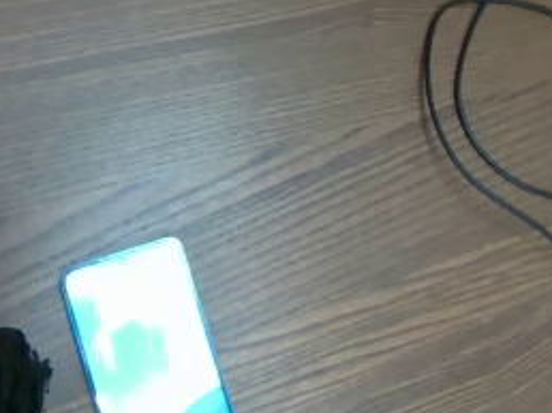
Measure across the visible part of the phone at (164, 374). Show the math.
Real size ≈ 7.4 cm
Endpoints: (93, 396), (214, 359)
Size in pixels = √((214 − 93)² + (396 − 359)²) = 127 px
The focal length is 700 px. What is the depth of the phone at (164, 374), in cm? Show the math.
Distance = focal length × real size / size in pixels = 700 × 7.4 / 127 = 40.8 cm
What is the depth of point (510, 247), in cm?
58.0
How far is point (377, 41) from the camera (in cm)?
57.7
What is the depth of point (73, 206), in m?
0.449
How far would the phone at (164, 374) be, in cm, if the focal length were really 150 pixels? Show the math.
Distance = focal length × real size / size in pixels = 150 × 7.4 / 127 = 8.7 cm
